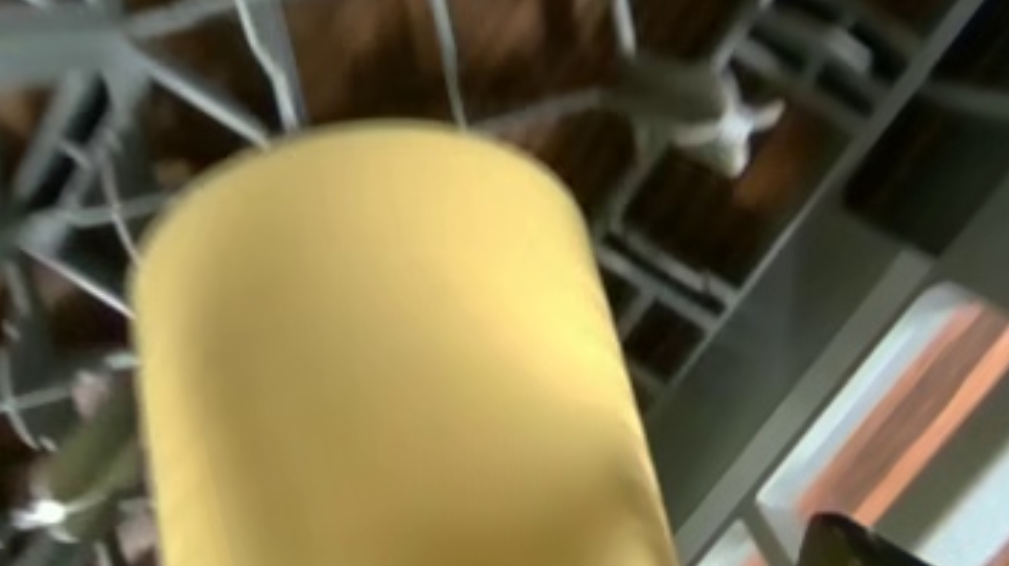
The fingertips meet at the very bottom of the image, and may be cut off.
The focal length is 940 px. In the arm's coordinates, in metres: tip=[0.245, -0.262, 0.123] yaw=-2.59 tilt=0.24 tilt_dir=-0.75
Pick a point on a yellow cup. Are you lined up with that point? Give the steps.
Yellow cup: pixel (389, 389)
Where the gripper would land: (378, 544)
Error right in the image ≈ 0.000 m
Error up in the image ≈ 0.013 m
Image right, in the arm's axes = (cos(yaw), sin(yaw)) = (cos(-2.59), sin(-2.59)) = (-0.852, -0.524)
Image up, in the arm's axes = (-sin(yaw), cos(yaw)) = (0.524, -0.852)
Move = error right · image right + error up · image up = 0.000 · (-0.852, -0.524) + 0.013 · (0.524, -0.852) = (0.007, -0.011) m
Target = tip + move = (0.245, -0.262) + (0.007, -0.011) = (0.252, -0.273) m
Length of the move = √(0.007² + (-0.011)²) = 0.013 m
Lined up (within 0.02 m)? 0.013 < 0.02, so yes
